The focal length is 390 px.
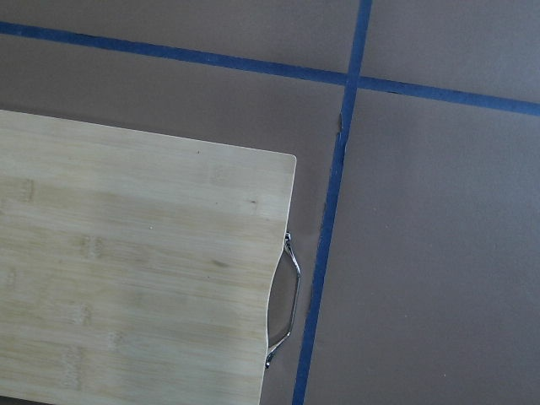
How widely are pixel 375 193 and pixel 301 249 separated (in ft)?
0.261

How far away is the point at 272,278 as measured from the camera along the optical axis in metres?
0.330

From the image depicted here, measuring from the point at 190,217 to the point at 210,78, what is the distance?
0.397ft

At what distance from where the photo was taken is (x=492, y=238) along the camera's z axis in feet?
1.101

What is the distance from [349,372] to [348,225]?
128mm

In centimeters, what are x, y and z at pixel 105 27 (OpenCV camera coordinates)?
(-14.4, -15.1, 33.7)

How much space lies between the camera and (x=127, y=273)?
331 mm

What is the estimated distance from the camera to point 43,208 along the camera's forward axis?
33.0cm

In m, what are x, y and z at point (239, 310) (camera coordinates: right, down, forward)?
(-0.027, 0.093, 0.331)

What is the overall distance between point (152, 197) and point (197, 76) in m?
0.111

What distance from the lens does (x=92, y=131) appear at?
1.082 feet

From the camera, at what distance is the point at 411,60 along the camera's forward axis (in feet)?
1.092

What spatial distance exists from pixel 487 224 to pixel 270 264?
0.622ft

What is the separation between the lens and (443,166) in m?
0.335

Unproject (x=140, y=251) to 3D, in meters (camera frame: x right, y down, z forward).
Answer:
(-0.110, 0.042, 0.330)

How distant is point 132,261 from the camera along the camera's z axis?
33.0 centimetres

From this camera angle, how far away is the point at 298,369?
1.115 feet

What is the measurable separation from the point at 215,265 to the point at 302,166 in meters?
0.112
